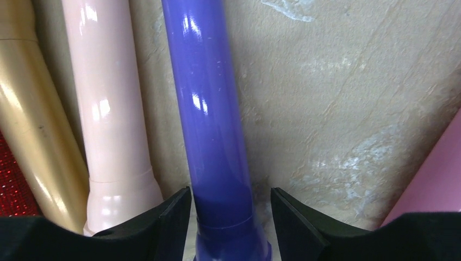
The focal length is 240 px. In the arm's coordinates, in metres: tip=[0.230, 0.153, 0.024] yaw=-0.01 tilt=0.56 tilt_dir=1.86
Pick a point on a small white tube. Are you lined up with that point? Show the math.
Small white tube: pixel (125, 195)
Spot straight below the gripper: (230, 191)
Error right in the picture ≈ -0.057 m
Error up in the picture ≈ 0.003 m
Picture right, in the arm's axes = (cos(yaw), sin(yaw)) = (cos(-0.01), sin(-0.01)) = (1.000, -0.010)
Picture up, in the arm's axes = (-sin(yaw), cos(yaw)) = (0.010, 1.000)
Move = error right * picture right + error up * picture up = -0.057 * (1.000, -0.010) + 0.003 * (0.010, 1.000) = (-0.057, 0.004) m
Goal = tip + move = (0.230, 0.153) + (-0.057, 0.004) = (0.173, 0.157) m
Distance to move = sqrt((-0.057)^2 + 0.004^2) = 0.057 m
Lined up (within 0.02 m)? 0.057 >= 0.02, so no
